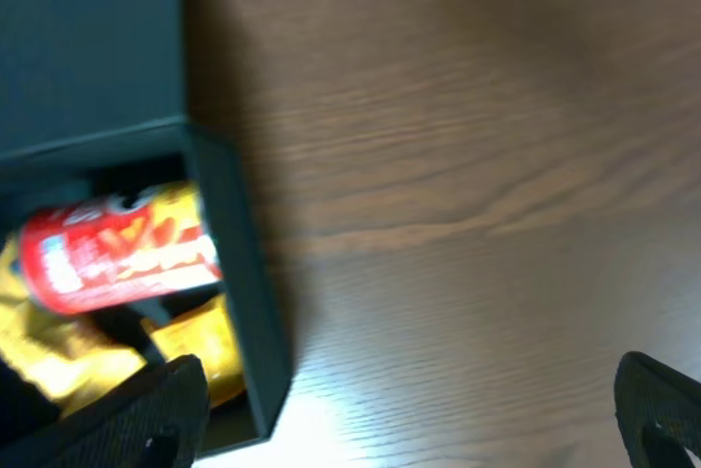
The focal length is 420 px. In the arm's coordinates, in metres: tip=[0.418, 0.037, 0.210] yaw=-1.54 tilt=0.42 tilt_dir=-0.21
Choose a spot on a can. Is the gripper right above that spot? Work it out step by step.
Can: at (117, 248)
Spot straight below the gripper: (374, 272)
Gap right in the image ≈ -0.133 m
Gap up in the image ≈ 0.022 m
Image right, in the arm's axes = (cos(yaw), sin(yaw)) = (cos(-1.54), sin(-1.54)) = (0.031, -1.000)
Image up, in the arm's axes = (-sin(yaw), cos(yaw)) = (1.000, 0.031)
Move = gap right × image right + gap up × image up = -0.133 × (0.031, -1.000) + 0.022 × (1.000, 0.031) = (0.018, 0.134) m
New position = tip + move = (0.418, 0.037) + (0.018, 0.134) = (0.436, 0.171) m
Length of the move = √(0.018² + 0.134²) = 0.135 m
Lined up (within 0.02 m)? 0.135 ≥ 0.02, so no
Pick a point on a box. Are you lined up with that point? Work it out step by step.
Box: at (98, 135)
Spot straight below the gripper: (374, 272)
Gap right in the image ≈ -0.141 m
Gap up in the image ≈ 0.079 m
Image right, in the arm's axes = (cos(yaw), sin(yaw)) = (cos(-1.54), sin(-1.54)) = (0.031, -1.000)
Image up, in the arm's axes = (-sin(yaw), cos(yaw)) = (1.000, 0.031)
Move = gap right × image right + gap up × image up = -0.141 × (0.031, -1.000) + 0.079 × (1.000, 0.031) = (0.075, 0.143) m
New position = tip + move = (0.418, 0.037) + (0.075, 0.143) = (0.493, 0.180) m
Length of the move = √(0.075² + 0.143²) = 0.161 m
Lined up (within 0.02 m)? 0.161 ≥ 0.02, so no
